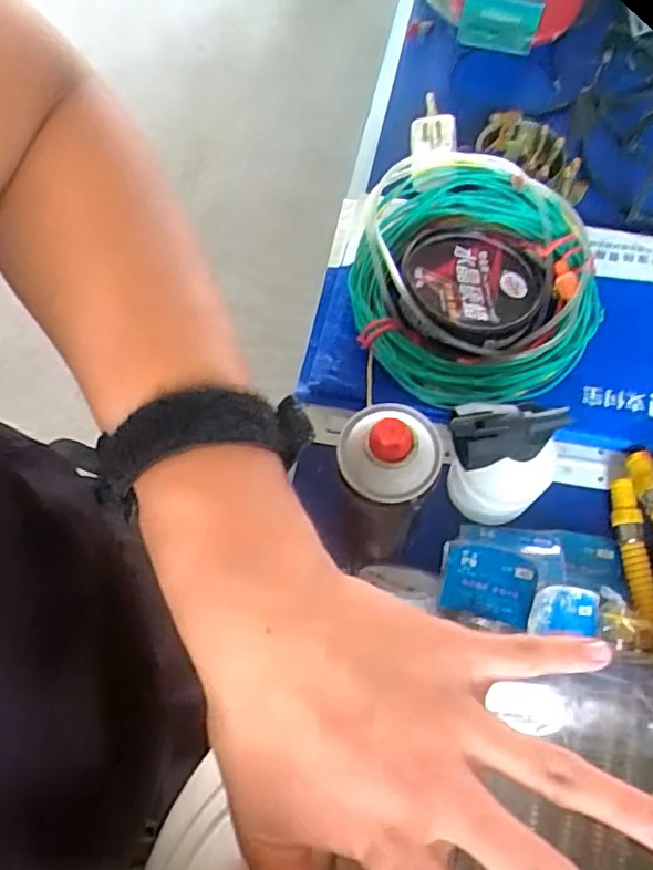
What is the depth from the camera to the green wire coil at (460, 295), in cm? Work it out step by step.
Edge pixels: (455, 150), (455, 406)
Physical size across the view ≈ 22.6 cm
Apparent size = 406 - 150 = 256 px
Focal length ≈ 650 px
Distance = focal length × physical size / apparent size = 650 × 22.6 / 256 = 57.4 cm
